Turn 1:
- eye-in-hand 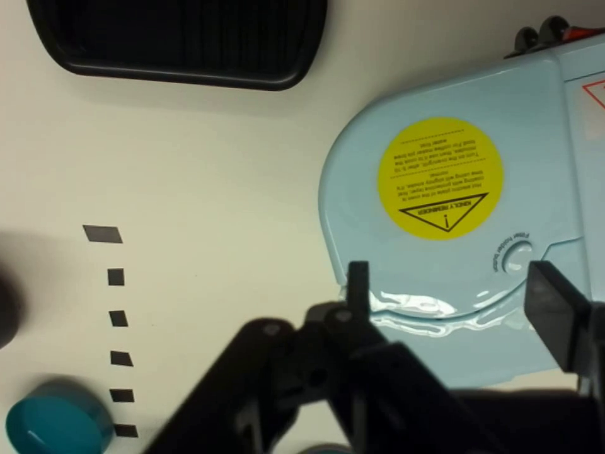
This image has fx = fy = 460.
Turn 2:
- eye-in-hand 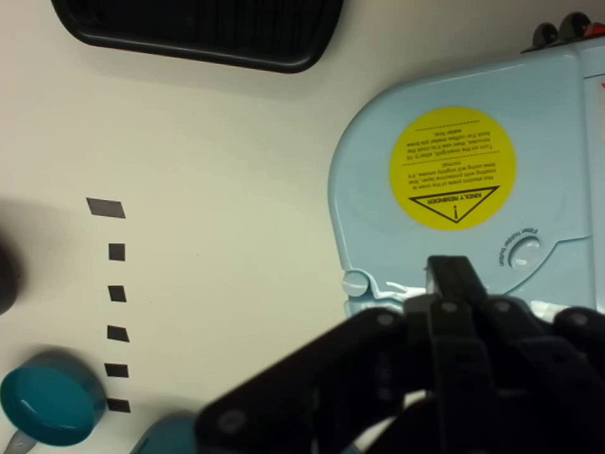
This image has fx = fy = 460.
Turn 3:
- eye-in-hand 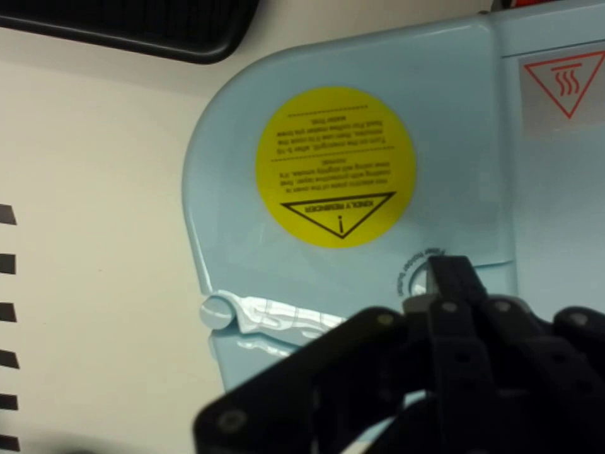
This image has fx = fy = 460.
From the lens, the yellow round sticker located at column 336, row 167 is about one hundred eighty-four millimetres away.
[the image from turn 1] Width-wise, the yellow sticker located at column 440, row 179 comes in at sixty-five millimetres.
